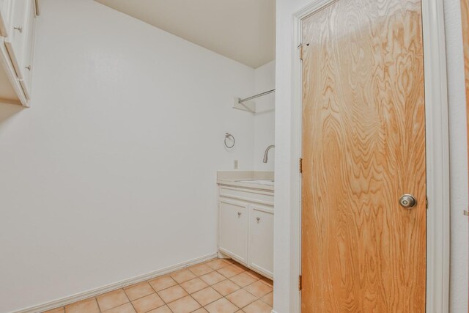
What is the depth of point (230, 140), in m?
2.863
